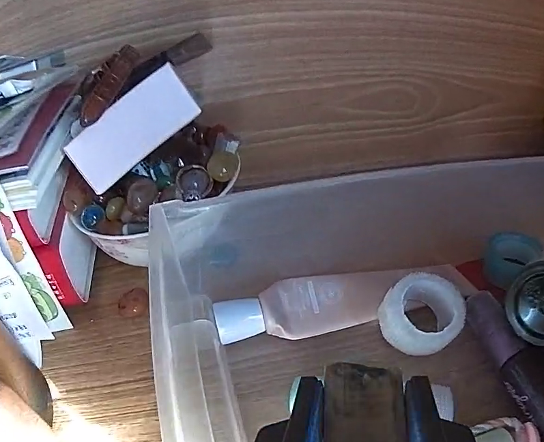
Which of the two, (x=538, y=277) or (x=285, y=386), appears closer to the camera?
(x=538, y=277)

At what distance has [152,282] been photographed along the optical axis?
5.67 inches

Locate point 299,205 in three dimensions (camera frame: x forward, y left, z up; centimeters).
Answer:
(19.3, -1.2, 0.7)

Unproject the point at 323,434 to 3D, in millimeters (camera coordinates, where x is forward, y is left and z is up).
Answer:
(103, -12, -58)

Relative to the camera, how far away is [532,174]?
21.0cm

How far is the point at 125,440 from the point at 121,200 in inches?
4.88

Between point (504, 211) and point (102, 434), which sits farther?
point (504, 211)

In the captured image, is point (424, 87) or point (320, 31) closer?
point (320, 31)

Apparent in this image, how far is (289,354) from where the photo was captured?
7.93 inches

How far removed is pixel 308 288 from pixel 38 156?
0.157 meters

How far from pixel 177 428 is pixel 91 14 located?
0.247m

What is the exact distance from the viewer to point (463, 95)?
0.308 meters

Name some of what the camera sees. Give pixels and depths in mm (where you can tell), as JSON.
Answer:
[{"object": "clear plastic bin", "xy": [366, 188]}, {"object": "white tape roll", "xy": [422, 314], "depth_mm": 191}, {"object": "dark flat block", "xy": [364, 437], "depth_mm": 99}, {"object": "pink tube", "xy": [312, 304], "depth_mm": 209}]

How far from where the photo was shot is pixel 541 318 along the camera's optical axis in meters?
0.154

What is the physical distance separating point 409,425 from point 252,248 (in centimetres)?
12.3

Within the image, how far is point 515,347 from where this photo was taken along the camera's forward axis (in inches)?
6.41

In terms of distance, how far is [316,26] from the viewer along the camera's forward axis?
0.865ft

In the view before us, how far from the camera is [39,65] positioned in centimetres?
20.2
